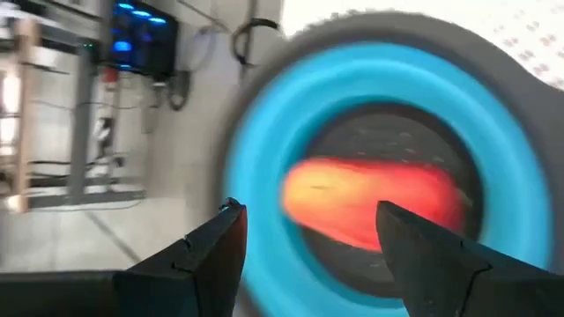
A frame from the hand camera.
Q: To grab the red fruit, do I steer left or right?
A: Right
Q: Estimate the distance from the camera to the red fruit.
A: 0.178 meters
